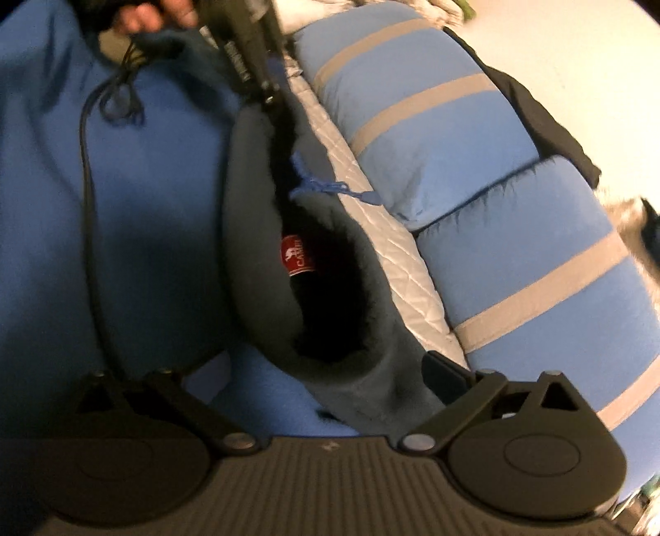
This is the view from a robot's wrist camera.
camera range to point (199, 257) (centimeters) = 17.5
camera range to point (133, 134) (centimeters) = 17.4
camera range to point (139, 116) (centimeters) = 18.4
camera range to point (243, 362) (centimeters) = 16.0
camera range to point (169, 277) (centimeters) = 15.4
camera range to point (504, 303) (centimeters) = 36.8
